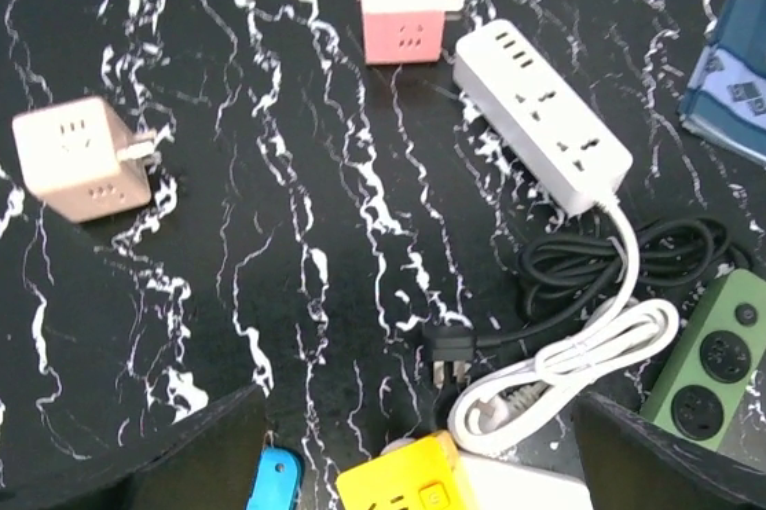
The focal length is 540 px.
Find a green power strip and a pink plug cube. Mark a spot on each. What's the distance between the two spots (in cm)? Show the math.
Green power strip: at (697, 392), depth ≈ 35.6 cm
Pink plug cube: at (402, 21), depth ≈ 38.6 cm
Gap across the image ≈ 33.2 cm
Depth gap = 38.6 − 35.6 = 3.0 cm
Straight-line distance = √(gap across the image² + depth gap²) = √(33.2² + 3.0²) = 33.3 cm
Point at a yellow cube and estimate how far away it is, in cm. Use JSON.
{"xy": [407, 501], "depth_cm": 27.3}
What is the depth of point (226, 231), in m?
0.39
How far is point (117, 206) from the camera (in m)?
0.38
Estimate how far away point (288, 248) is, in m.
0.39
